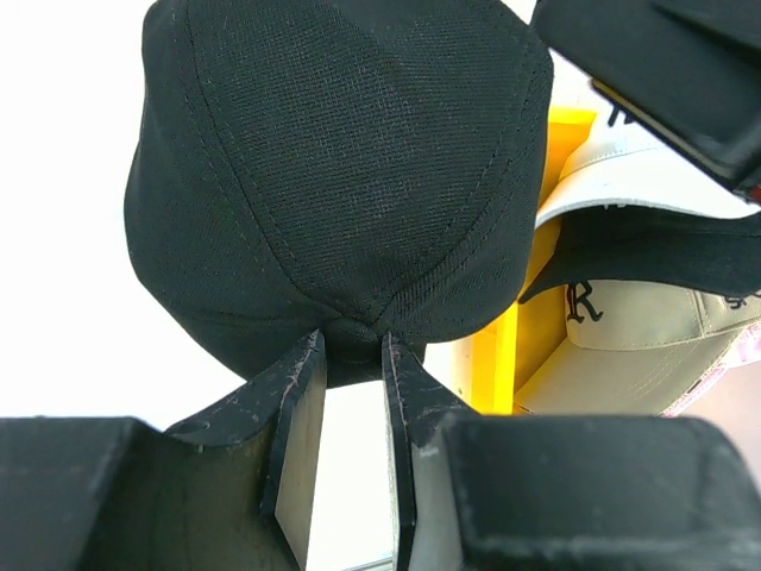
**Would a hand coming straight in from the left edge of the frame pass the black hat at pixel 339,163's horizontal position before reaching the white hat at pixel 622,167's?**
yes

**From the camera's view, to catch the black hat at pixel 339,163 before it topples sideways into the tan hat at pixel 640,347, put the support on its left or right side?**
right

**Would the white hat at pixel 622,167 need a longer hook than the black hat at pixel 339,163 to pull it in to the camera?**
yes

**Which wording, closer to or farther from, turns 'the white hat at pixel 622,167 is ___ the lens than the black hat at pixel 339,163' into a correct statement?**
farther from

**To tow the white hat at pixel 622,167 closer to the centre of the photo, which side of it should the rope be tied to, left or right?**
left

